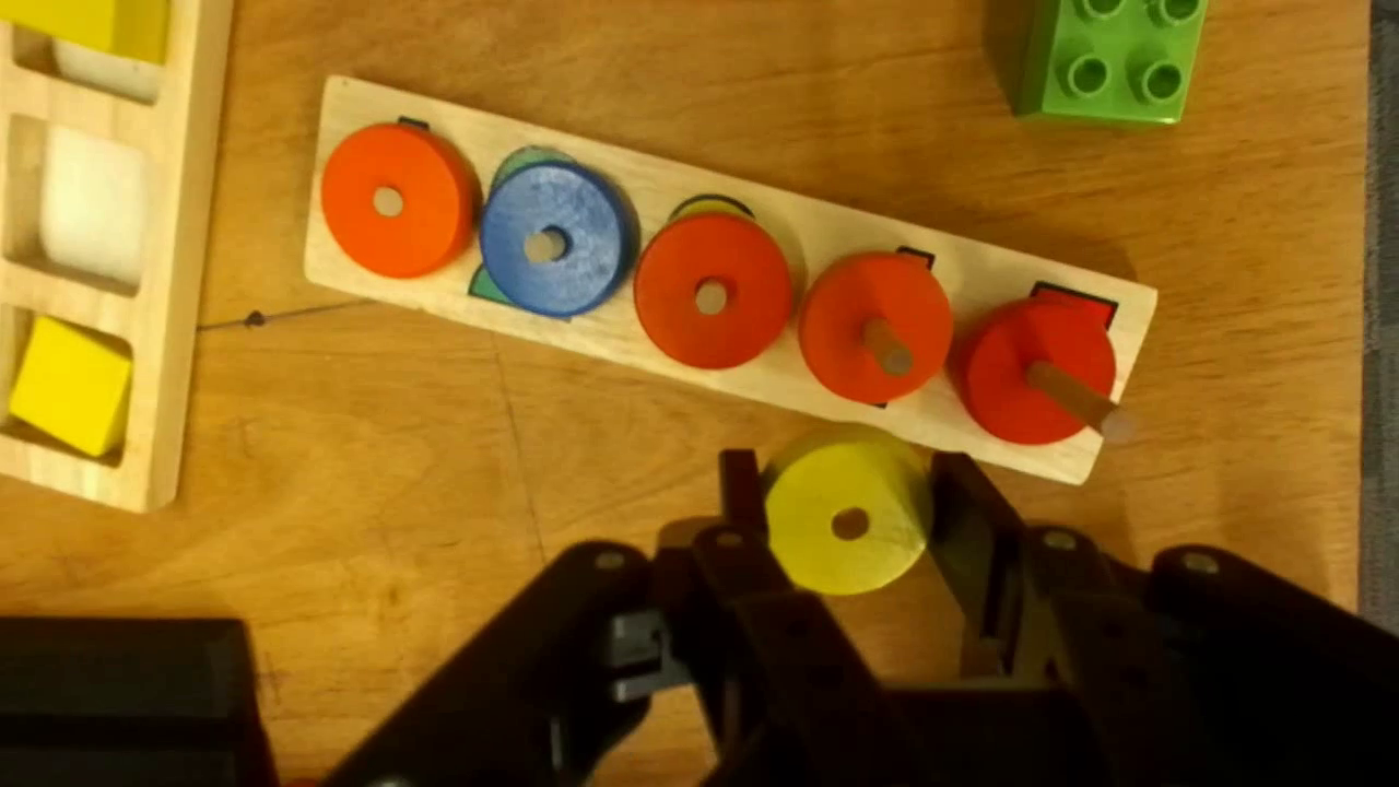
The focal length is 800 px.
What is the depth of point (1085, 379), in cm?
19.4
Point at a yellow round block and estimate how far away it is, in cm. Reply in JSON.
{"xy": [847, 477], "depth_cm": 15.4}
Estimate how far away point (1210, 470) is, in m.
0.22
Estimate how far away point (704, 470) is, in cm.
23.0
